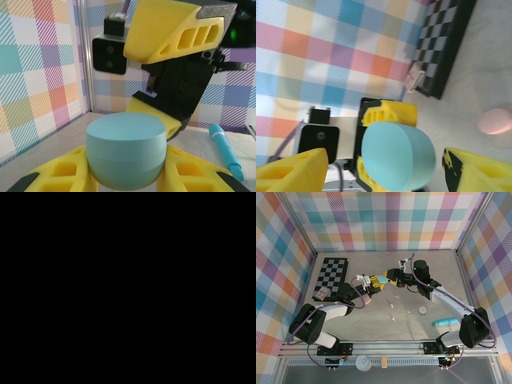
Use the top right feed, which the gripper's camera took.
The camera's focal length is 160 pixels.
Query: Estimate the left/right move needed to align the gripper with the case at 398,156.
Result: For the case at 398,156: 0.3 in right.
Query: What's the depth of the case at 398,156 in this frame?
Result: Roughly 3.7 in.
